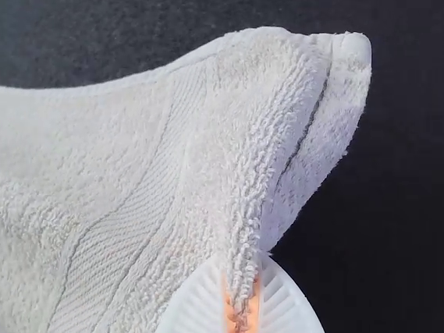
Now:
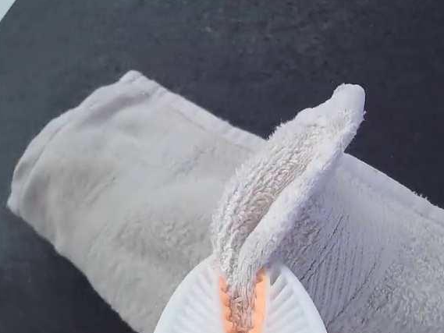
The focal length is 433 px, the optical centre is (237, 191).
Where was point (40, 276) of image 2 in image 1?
out of view
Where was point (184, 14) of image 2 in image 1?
out of view
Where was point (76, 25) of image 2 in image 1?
out of view
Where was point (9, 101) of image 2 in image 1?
out of view
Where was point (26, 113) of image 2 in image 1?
out of view
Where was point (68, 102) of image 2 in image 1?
out of view
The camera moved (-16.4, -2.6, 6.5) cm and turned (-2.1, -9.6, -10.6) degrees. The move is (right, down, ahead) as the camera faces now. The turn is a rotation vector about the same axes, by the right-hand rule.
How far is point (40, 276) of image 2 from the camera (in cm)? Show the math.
Match in image 1: out of view, so can't triangulate
Depth by eye ≈ 27.7 cm
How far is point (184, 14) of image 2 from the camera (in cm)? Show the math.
Match in image 1: out of view, so can't triangulate
Depth by eye ≈ 29.6 cm
